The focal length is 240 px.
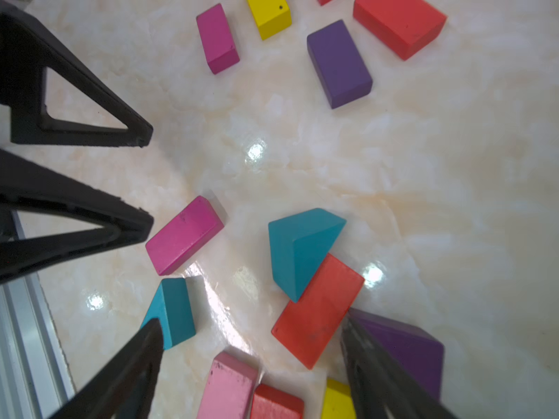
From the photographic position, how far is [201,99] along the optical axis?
0.690 ft

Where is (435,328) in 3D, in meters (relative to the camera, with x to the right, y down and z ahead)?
(0.088, 0.063, 0.149)

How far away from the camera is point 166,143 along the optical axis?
207 millimetres

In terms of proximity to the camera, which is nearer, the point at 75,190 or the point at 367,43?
the point at 75,190

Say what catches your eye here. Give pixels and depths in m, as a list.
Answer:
- pink brick (230, 388): 0.142 m
- orange-red brick (319, 312): 0.146 m
- teal wedge (173, 312): 0.150 m
- purple wedge (406, 344): 0.123 m

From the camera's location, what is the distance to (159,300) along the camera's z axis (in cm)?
14.6

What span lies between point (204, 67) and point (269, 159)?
0.381ft

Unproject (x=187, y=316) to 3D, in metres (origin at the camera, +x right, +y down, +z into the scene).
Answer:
(-0.066, 0.071, 0.164)

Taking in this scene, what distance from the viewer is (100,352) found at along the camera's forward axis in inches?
7.03

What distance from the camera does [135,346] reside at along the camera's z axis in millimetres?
75

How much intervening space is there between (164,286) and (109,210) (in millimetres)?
92

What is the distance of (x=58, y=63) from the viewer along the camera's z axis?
3.98 inches

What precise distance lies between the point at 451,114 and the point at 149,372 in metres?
0.217

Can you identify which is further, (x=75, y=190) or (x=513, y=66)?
(x=513, y=66)

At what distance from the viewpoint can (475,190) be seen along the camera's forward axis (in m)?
0.160

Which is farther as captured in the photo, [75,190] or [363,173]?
[363,173]

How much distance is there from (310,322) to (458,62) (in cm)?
19.3

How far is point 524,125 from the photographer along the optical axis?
16.3 cm
